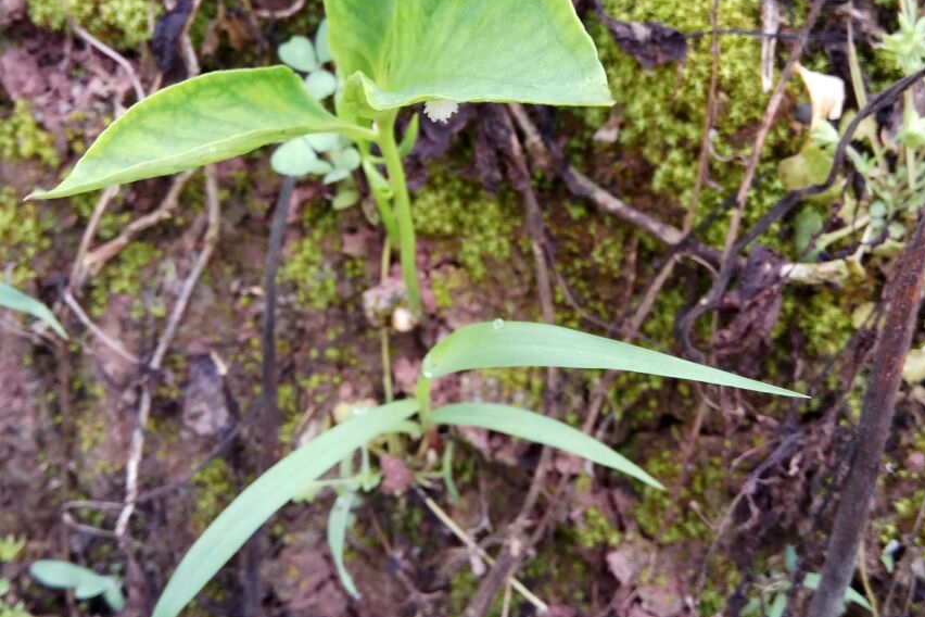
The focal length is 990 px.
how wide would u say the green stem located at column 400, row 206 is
0.002 m
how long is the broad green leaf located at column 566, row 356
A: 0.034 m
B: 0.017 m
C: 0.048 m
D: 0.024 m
C
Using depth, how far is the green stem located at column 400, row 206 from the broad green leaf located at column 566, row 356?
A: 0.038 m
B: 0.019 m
A
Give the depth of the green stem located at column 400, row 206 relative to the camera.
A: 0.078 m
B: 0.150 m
B
